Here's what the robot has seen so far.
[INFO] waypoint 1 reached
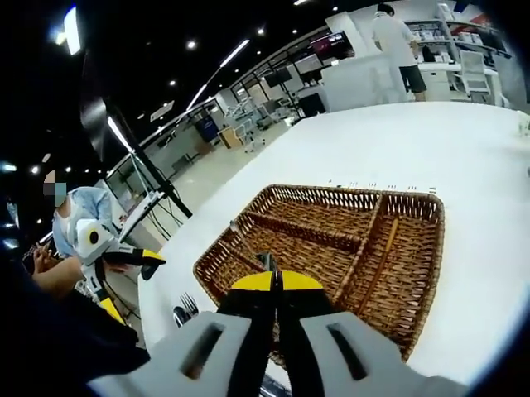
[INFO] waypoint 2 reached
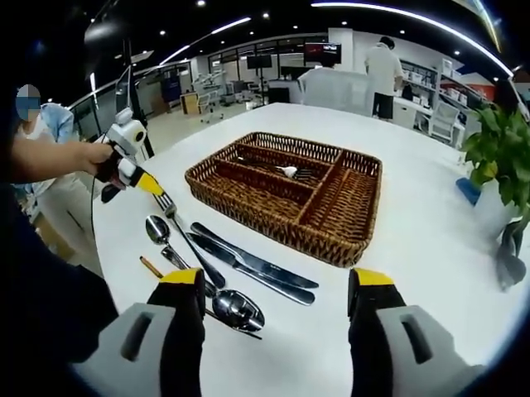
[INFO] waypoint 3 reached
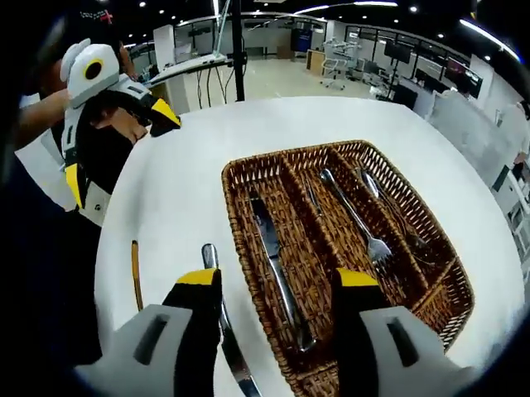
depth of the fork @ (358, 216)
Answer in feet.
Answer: Depth: 0.7 ft.
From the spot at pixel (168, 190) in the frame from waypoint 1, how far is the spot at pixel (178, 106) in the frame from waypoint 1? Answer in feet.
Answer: They're about 19.2 ft apart.
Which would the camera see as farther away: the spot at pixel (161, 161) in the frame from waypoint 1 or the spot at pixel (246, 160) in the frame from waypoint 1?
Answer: The spot at pixel (161, 161) in the frame from waypoint 1 sits farther back.
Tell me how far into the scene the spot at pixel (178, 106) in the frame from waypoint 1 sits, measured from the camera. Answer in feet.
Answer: Its depth is about 16.1 ft.
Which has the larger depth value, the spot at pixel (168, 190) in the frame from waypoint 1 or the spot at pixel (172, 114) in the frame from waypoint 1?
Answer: Probably the spot at pixel (172, 114) in the frame from waypoint 1.
